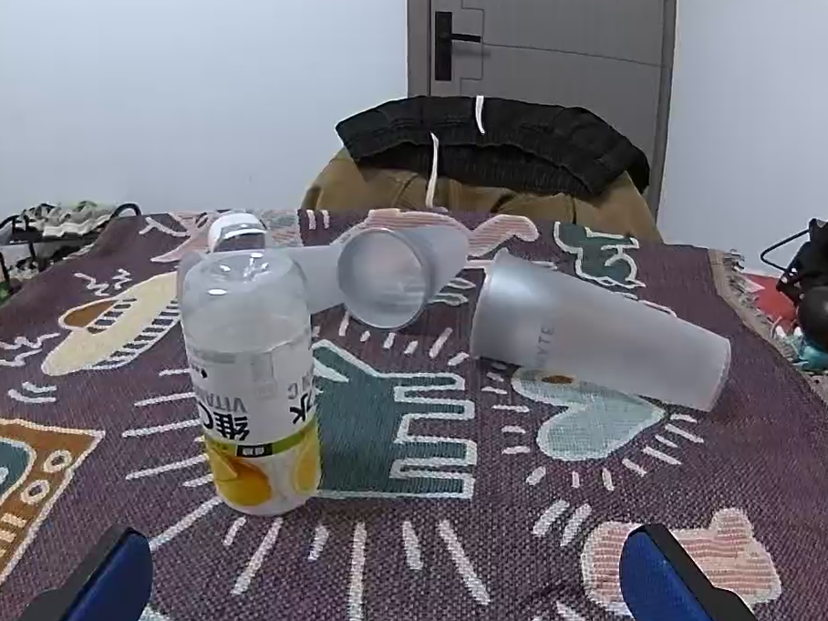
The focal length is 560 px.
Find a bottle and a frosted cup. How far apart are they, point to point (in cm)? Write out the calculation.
Bottle: pixel (245, 307), depth ~ 23.9 cm
Frosted cup: pixel (544, 320), depth ~ 37.5 cm
Gap across the image ~ 17.1 cm
Depth gap = 37.5 - 23.9 = 13.6 cm
Total distance = sqrt(gap across the image**2 + depth gap**2) = sqrt(17.1**2 + 13.6**2) = 21.8 cm
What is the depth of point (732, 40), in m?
1.08
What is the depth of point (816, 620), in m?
0.20
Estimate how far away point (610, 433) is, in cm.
34.9
